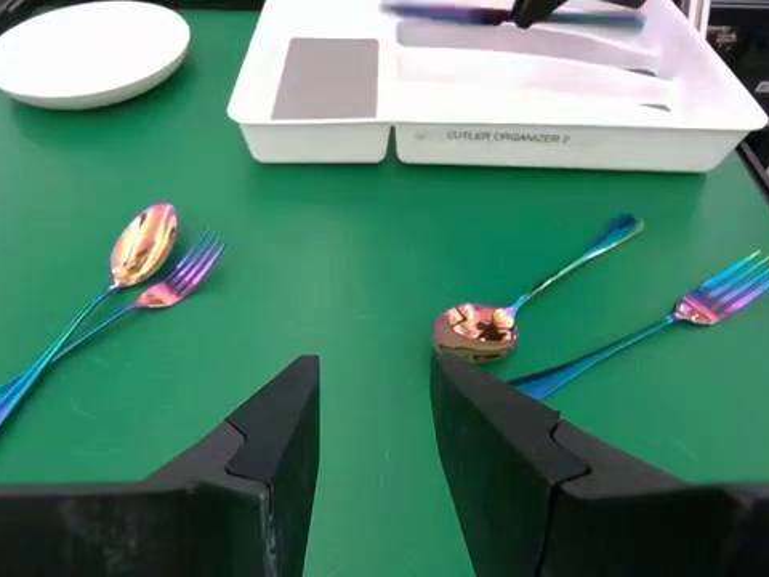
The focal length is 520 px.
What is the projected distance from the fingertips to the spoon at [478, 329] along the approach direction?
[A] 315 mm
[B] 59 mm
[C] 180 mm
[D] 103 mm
C
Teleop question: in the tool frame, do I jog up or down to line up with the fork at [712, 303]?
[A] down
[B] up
A
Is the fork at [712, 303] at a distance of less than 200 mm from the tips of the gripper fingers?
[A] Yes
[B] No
B
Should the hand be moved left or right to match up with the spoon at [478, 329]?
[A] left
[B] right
B
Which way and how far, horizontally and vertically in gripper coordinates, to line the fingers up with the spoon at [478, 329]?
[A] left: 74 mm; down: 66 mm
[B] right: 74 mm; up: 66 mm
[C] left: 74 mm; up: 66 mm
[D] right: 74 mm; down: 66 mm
D
